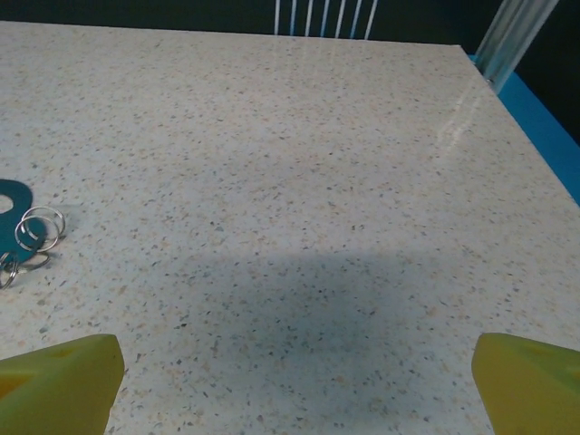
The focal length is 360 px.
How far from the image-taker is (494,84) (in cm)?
44.4

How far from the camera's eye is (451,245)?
254 millimetres

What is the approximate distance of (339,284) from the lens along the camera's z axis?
22.6 centimetres

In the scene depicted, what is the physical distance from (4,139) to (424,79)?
398mm

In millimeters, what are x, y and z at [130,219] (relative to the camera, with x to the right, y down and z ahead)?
(-109, -1, 240)

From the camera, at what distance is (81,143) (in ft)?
0.913

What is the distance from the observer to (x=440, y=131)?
33.4 cm

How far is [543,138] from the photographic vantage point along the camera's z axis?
371 millimetres

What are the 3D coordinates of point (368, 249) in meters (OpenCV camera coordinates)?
(0.053, 0.020, 0.244)

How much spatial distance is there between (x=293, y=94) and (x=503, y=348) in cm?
30.9

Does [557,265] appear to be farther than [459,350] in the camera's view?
Yes

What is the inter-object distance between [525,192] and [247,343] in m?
0.258

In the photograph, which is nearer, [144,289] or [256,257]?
[144,289]

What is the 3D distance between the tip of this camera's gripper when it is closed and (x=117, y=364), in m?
0.048

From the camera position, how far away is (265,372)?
7.46 inches

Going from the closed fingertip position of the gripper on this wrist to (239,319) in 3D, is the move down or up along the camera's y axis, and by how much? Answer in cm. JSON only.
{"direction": "down", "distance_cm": 2.2}

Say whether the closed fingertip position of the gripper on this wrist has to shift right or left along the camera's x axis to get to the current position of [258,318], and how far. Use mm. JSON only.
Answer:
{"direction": "left", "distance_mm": 20}

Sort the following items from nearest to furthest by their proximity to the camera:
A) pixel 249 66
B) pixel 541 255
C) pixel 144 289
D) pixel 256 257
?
1. pixel 144 289
2. pixel 256 257
3. pixel 541 255
4. pixel 249 66

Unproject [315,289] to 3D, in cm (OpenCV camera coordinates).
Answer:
(1.5, 4.3, 22.2)

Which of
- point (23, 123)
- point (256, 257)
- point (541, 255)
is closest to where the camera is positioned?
point (256, 257)

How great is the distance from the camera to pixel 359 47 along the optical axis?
417 millimetres

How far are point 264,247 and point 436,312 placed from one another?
11.7 cm

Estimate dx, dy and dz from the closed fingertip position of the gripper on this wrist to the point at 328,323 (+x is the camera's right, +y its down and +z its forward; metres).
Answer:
(0.021, 0.026, 0.117)

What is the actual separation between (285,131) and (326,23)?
0.624ft

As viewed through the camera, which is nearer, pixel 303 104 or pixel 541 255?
pixel 541 255

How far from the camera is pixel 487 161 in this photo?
31.4 centimetres

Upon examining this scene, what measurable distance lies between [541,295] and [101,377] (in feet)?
0.858
